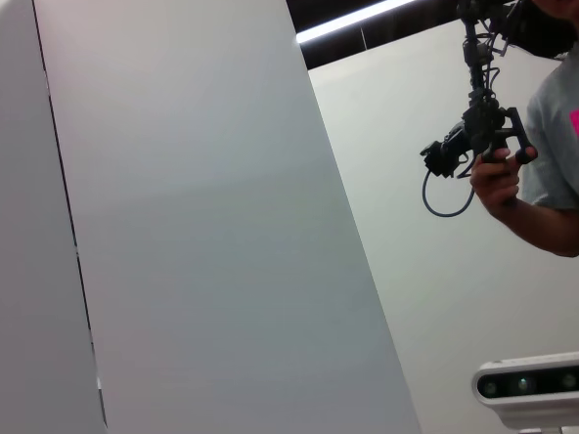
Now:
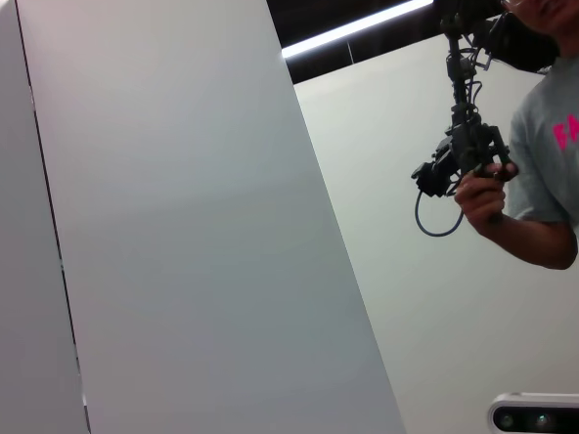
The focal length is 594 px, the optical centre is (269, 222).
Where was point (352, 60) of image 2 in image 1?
[365, 45]
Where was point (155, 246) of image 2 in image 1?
[169, 233]
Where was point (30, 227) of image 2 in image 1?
[46, 213]
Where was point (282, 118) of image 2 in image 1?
[295, 105]
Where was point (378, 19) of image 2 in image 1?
[392, 3]
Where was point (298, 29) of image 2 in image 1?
[312, 14]
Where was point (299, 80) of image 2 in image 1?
[314, 66]
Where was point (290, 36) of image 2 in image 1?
[304, 21]
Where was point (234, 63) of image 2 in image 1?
[248, 49]
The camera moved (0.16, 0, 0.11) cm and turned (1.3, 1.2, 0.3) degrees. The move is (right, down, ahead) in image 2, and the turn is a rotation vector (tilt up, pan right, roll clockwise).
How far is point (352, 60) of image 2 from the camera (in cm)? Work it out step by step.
Match in image 1: (365, 45)
Lens distortion: small
Without the rotation = (365, 45) rotated by (-1.3, -1.2, -0.3) degrees = (351, 60)
Parallax in x = 351 - 352 = -1 px, too small to triangulate
Depth by eye ≈ 454.2 cm
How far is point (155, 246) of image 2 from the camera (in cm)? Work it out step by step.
Match in image 1: (169, 233)
Lens distortion: small
Without the rotation = (169, 233) rotated by (-1.3, -1.2, -0.3) degrees = (156, 247)
Parallax in x = 156 - 155 = 1 px, too small to triangulate
Depth by eye ≈ 90.0 cm
